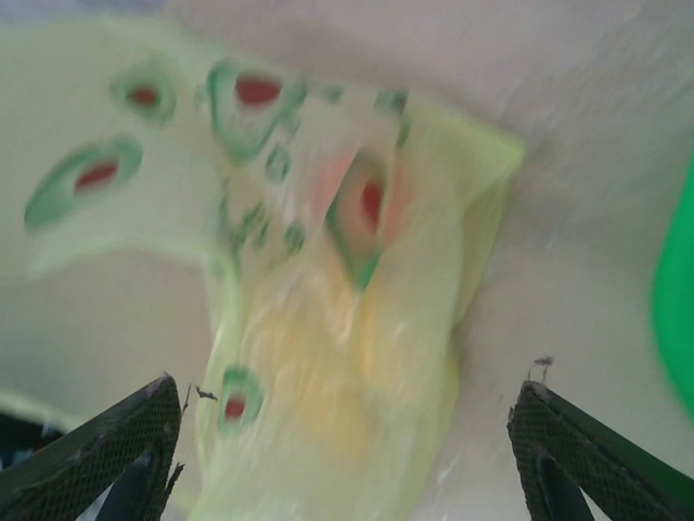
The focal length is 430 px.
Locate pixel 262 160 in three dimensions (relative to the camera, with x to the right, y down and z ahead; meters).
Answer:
(-0.043, -0.052, 0.225)

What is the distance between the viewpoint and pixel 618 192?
25.9cm

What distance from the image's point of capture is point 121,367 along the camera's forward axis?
1.334 ft

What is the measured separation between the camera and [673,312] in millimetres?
153

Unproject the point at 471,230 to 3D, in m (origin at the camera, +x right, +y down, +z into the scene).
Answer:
(0.087, -0.019, 0.293)

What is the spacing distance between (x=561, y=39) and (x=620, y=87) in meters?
0.057

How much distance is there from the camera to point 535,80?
301mm

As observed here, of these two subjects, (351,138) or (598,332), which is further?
(598,332)

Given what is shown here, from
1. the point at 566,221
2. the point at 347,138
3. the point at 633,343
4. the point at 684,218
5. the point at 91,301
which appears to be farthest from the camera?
the point at 91,301

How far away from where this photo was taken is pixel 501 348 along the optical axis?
0.264m

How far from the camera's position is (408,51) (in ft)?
1.171

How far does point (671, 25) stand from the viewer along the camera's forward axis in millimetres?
271

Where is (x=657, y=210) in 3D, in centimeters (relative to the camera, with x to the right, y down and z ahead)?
(18.3, -2.8, 24.7)

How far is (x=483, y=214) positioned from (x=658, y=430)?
0.509ft

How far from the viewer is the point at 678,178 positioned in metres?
0.247

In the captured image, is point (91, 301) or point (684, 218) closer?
point (684, 218)

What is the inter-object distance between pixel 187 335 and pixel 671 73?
407 millimetres

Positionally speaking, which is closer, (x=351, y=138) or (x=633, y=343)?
(x=351, y=138)

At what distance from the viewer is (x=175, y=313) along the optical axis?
39.3 centimetres

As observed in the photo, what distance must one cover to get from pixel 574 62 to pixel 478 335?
0.199 metres

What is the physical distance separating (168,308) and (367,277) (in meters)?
0.271

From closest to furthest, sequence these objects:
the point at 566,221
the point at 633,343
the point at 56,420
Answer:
1. the point at 633,343
2. the point at 566,221
3. the point at 56,420

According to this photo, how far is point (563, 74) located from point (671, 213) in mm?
119
